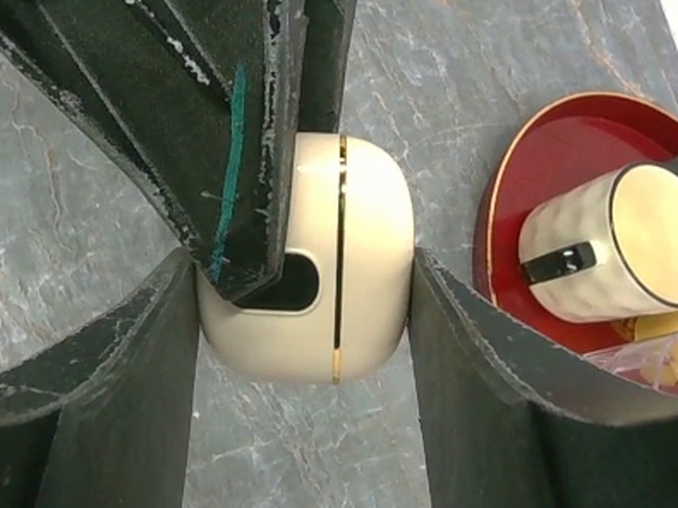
For the fingers to line up with the cream-white earbud near (x=328, y=325), the hand should shift 0.4 cm right.
